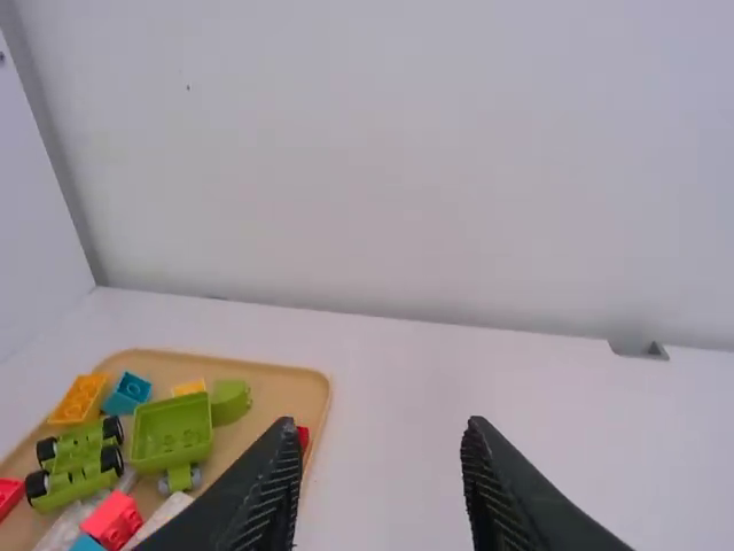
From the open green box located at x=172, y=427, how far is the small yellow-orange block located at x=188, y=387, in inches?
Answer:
2.1 inches.
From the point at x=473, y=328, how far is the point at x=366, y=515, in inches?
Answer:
11.4 inches.
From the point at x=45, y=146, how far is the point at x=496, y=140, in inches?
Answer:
21.6 inches.
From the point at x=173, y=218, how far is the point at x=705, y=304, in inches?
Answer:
27.6 inches.
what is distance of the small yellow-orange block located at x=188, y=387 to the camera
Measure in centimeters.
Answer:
45.3 centimeters.
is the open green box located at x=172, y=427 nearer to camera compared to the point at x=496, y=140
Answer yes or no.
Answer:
Yes.
